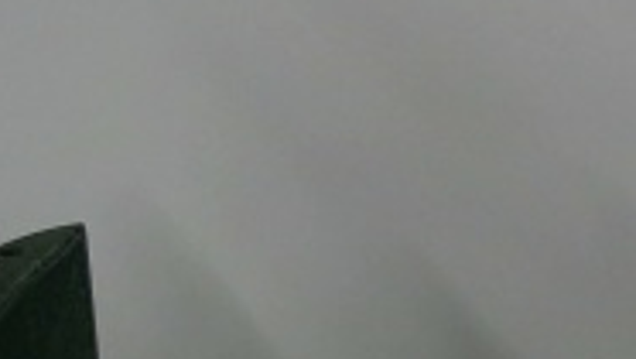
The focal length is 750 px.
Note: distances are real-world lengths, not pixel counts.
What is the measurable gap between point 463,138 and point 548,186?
1.9 cm

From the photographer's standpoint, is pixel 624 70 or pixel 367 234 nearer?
pixel 367 234

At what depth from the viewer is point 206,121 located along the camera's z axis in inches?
5.33

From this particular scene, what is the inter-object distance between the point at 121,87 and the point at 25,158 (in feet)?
0.070

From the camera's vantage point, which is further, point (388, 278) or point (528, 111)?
point (528, 111)

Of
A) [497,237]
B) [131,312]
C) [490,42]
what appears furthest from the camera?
[490,42]

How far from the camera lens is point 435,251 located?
5.25 inches

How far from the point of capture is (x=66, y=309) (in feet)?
0.278

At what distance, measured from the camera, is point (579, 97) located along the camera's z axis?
157 mm

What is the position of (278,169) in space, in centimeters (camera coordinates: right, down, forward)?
(-0.7, -0.2, 13.4)

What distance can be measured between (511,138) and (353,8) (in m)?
0.042

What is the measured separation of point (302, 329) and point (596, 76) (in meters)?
0.087

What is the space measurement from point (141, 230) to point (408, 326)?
0.157 ft

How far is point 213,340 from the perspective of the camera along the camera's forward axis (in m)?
0.118

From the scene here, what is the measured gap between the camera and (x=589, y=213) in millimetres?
144

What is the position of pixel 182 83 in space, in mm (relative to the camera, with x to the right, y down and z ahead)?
(-25, -17, 138)

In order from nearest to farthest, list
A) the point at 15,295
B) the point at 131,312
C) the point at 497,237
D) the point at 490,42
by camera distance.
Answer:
the point at 15,295 < the point at 131,312 < the point at 497,237 < the point at 490,42

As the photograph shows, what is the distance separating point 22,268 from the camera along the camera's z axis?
7.9cm

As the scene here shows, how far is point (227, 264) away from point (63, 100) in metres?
0.041

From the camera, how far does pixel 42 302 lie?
0.257 ft

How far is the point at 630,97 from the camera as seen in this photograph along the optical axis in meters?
0.160

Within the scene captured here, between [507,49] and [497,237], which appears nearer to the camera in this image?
[497,237]

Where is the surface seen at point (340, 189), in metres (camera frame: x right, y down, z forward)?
(0.004, 0.002, 0.135)
